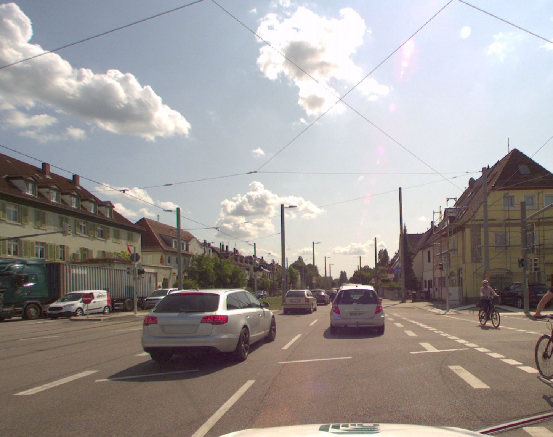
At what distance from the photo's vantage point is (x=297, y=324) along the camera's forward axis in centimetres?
1443

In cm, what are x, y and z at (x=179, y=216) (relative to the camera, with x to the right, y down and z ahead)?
(-808, 6, 3493)

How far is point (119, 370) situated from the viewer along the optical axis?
6.78 metres

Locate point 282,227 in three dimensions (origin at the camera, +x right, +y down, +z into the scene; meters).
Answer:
(0.74, 0.80, 32.84)

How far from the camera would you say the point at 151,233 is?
65.2 meters

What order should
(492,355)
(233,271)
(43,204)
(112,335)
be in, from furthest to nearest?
1. (233,271)
2. (43,204)
3. (112,335)
4. (492,355)

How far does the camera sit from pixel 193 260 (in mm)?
68441

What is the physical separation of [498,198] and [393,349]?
24553mm

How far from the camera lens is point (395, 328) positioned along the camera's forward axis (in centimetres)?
1214

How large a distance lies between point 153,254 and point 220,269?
45.3 ft

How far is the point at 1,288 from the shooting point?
24665 mm

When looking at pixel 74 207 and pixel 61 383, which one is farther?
pixel 74 207

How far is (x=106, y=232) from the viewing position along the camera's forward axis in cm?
4975

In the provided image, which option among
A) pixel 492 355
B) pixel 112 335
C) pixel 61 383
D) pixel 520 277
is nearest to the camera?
pixel 61 383

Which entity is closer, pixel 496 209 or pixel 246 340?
pixel 246 340

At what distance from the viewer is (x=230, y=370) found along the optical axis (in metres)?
6.32

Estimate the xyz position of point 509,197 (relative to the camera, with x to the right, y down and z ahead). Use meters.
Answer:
(17.54, -1.76, 25.75)

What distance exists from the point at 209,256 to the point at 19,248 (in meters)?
39.6

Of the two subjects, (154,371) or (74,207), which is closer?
(154,371)

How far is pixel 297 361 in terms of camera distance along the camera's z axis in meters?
6.88

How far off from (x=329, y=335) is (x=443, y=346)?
358cm

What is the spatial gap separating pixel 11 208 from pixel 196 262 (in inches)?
1267

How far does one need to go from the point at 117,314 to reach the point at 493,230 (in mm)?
26769
